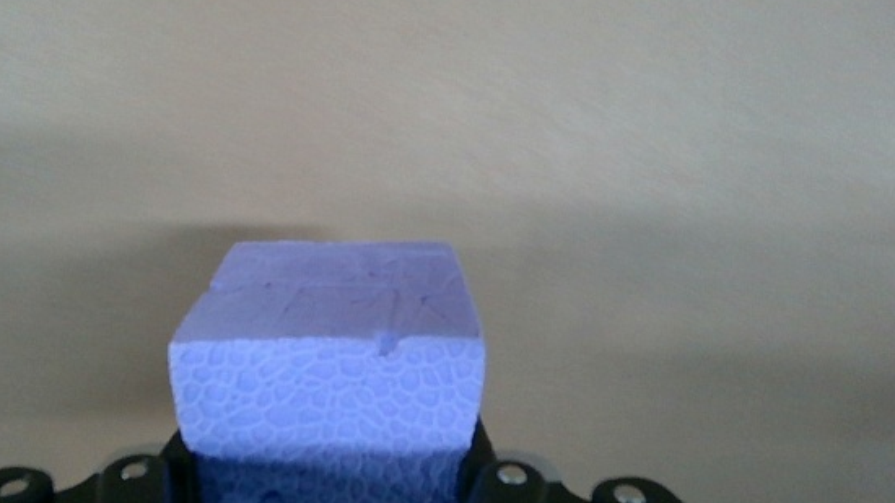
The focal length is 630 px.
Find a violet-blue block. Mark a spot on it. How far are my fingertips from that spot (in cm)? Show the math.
Where the fingertips would meet: at (339, 435), depth ≈ 16.4 cm
Violet-blue block: at (329, 360), depth ≈ 11.7 cm
Ahead = object depth − fingertip depth = 11.7 − 16.4 = -4.7 cm
Right of the fingertips ≈ 0.1 cm
Down from the fingertips ≈ -3.2 cm
Straight-line distance = √(ahead² + right² + down²) = √((-4.7)² + 0.1² + (-3.2)²) = 5.7 cm
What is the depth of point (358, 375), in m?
0.118
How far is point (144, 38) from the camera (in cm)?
22.0
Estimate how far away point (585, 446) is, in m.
0.265
